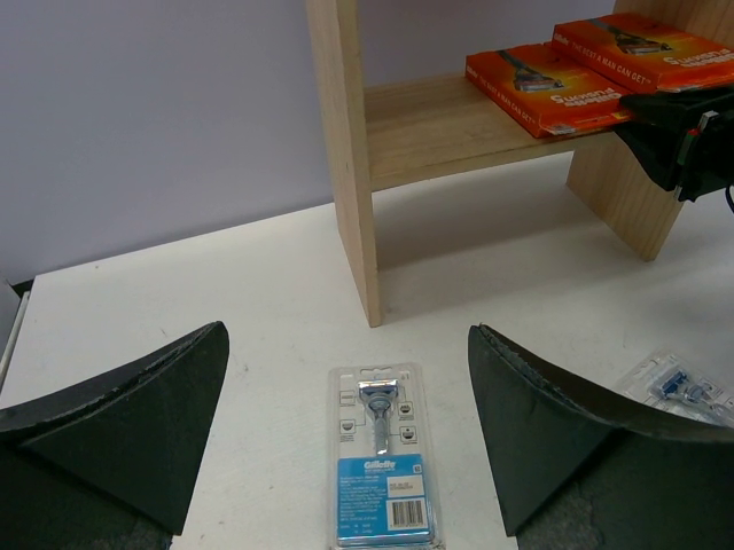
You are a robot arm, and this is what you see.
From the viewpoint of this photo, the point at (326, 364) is 52.5 cm away.
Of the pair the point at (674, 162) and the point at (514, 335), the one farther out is the point at (514, 335).
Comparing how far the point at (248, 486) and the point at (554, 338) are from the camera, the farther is the point at (554, 338).
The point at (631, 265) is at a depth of 60.0 cm.
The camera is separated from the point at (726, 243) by 61.4 cm.
